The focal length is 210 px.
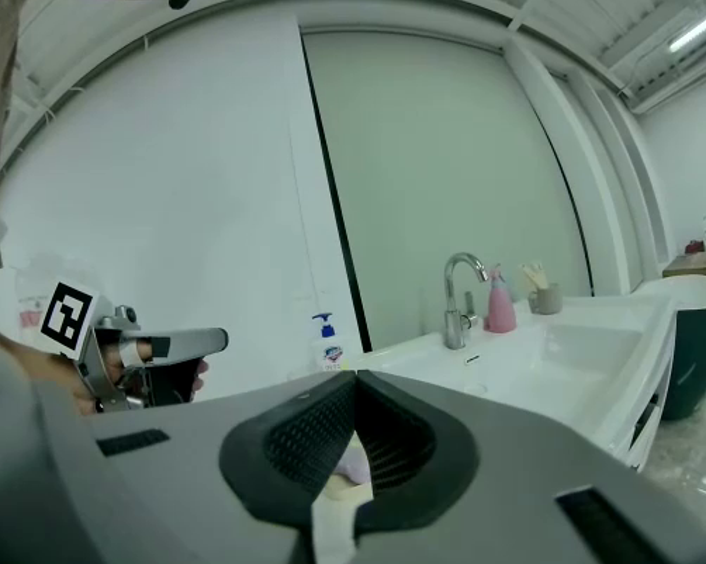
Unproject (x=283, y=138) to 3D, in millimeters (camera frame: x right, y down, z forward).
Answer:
(-232, -465, 591)

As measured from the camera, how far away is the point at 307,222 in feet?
1.920

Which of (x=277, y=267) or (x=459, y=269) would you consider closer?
(x=277, y=267)

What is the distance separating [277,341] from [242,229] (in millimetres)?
332

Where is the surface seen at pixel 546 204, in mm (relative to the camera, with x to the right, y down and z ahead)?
(1100, -423, 901)

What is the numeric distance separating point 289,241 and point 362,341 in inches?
16.10

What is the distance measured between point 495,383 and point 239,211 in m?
0.878

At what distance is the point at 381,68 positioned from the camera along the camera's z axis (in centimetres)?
81.7

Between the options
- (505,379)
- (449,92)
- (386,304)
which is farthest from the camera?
(449,92)

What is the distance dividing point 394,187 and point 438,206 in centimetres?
19.6

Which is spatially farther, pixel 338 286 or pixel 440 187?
pixel 440 187

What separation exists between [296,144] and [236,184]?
0.228 m

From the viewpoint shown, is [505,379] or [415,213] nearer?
[505,379]

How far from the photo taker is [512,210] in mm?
855

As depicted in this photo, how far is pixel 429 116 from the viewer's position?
82.4cm

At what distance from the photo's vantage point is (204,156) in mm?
564

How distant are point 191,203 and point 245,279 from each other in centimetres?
31.6

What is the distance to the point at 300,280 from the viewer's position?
577 millimetres

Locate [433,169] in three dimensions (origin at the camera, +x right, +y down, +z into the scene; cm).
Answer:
(34.8, -48.2, 80.4)

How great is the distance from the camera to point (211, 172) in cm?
56.6

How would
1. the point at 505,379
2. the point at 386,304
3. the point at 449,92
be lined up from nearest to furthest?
the point at 505,379, the point at 386,304, the point at 449,92

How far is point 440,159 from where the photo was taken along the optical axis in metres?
0.813

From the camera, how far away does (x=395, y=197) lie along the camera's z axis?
772 millimetres
